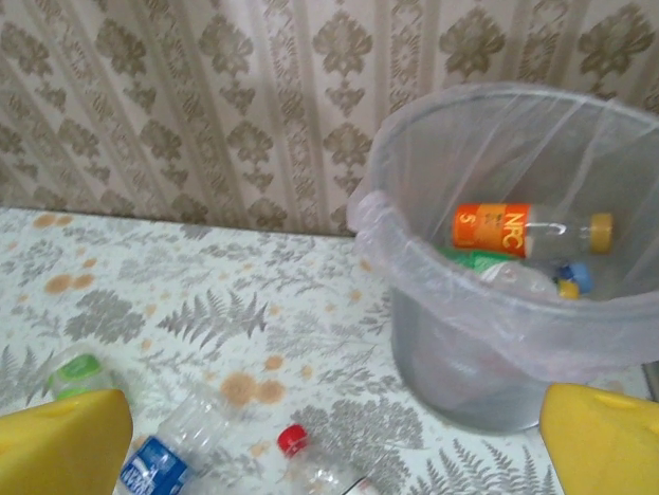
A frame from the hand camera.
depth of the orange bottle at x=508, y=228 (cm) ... 42.2
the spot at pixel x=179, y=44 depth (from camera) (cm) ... 50.1
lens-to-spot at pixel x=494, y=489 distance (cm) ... 41.6
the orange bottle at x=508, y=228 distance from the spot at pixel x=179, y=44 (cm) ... 43.9
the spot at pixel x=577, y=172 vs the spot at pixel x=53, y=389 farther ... spot at pixel x=53, y=389
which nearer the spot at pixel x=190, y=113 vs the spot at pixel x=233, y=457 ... spot at pixel x=233, y=457
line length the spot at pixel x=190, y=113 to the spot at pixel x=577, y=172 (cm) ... 48.1
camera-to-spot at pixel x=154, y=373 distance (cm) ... 53.5
